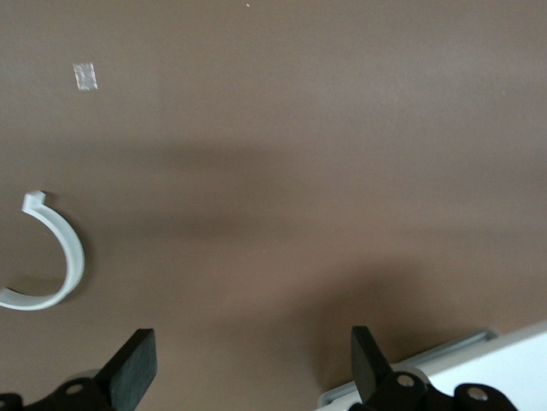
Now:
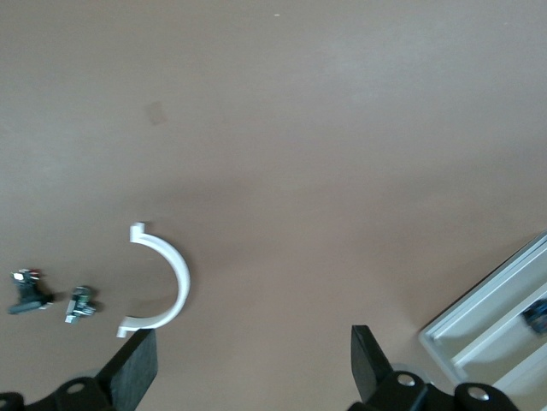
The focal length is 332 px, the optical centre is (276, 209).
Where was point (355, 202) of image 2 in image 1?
[284, 239]
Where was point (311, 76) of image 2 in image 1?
[270, 86]
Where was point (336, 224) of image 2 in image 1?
[258, 256]
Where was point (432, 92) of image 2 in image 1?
[402, 143]
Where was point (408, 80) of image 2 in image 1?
[378, 123]
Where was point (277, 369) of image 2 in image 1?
[158, 388]
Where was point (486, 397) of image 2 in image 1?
on the gripper
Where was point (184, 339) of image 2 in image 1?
[64, 328]
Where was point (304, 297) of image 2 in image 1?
[205, 323]
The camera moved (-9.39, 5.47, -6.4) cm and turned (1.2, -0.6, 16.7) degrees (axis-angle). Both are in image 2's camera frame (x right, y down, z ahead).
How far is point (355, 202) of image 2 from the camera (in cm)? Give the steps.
Same point in image 1: (284, 239)
Lens distortion: small
With the camera's turn undone = (284, 239) rotated by (-1.2, 0.6, -16.7) degrees = (297, 242)
Disparity in x = 297 − 355 = -58 px
Pixels from centre = 297 − 276 = 21 px
Depth = (focal length × move right − pixels from centre × move ahead) / disparity = (332 × (-9.39) − 21 × (-6.4)) / (-58) = (-3117.48 − (-134.4)) / (-58) = -2983.08 / (-58) = 51.4 cm
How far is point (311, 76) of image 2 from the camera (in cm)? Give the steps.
Same point in image 1: (270, 86)
Lens distortion: small
With the camera's turn undone = (270, 86) rotated by (-1.2, 0.6, -16.7) degrees = (240, 100)
Disparity in x = 240 − 311 = -71 px
Pixels from centre = 240 − 276 = -36 px
Depth = (focal length × move right − pixels from centre × move ahead) / disparity = (332 × (-9.39) − (-36) × (-6.4)) / (-71) = (-3117.48 − 230.4) / (-71) = -3347.88 / (-71) = 47.2 cm
